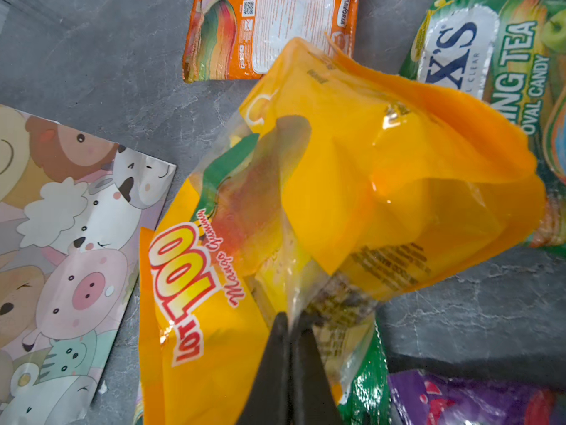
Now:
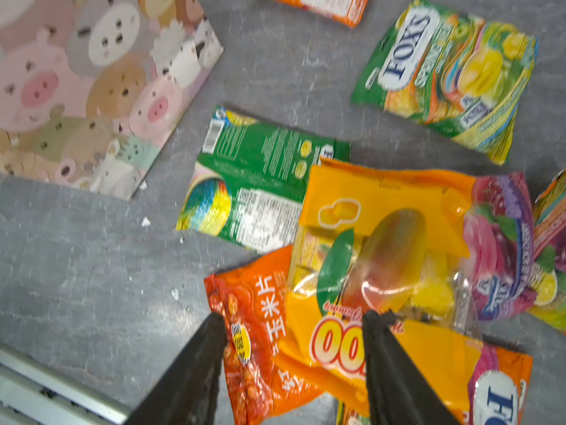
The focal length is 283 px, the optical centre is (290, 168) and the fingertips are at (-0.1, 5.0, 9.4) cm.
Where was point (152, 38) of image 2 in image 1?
[12, 228]
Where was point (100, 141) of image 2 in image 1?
out of view
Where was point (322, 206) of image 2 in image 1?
out of view
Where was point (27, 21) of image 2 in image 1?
out of view
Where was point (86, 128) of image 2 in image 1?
out of view
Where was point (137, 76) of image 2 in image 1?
[17, 278]
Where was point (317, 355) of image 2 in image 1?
out of view
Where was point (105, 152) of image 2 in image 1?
[9, 391]
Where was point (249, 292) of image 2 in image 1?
out of view
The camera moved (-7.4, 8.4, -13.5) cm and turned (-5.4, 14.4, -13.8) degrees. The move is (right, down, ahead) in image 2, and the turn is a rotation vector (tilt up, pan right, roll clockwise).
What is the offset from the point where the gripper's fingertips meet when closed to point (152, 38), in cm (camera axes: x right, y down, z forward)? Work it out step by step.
Same point in image 1: (12, 228)
Lens distortion: small
With the camera's turn undone = (12, 228) rotated by (5.4, -14.4, 13.8) degrees = (-183, 114)
Shift in x = -183 - 152 = -335 px
Pixels from centre = -183 - 290 = -473 px
Depth = (focal length * move right - pixels from centre * move ahead) / shift = (283 * (-7.4) - (-473) * (-13.5)) / (-335) = (-2094.2 - 6385.5) / (-335) = -8479.7 / (-335) = 25.3 cm
Right of the camera: about -12.4 cm
Down from the camera: about -10.9 cm
From the fingertips = (right, down, depth) - fingertips = (-12.4, -10.9, 25.3) - (-0.1, 5.0, 9.4) = (-12.3, -15.9, 15.9) cm
Would the fingertips close on that exact spot? no
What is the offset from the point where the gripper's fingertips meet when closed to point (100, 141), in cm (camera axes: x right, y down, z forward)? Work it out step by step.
Same point in image 1: out of view, so can't triangulate
Depth: about 26.5 cm
Right of the camera: about -17.9 cm
Down from the camera: about -2.4 cm
From the fingertips = (right, down, depth) - fingertips = (-17.9, -2.4, 26.5) - (-0.1, 5.0, 9.4) = (-17.8, -7.4, 17.1) cm
Would the fingertips close on that exact spot? no
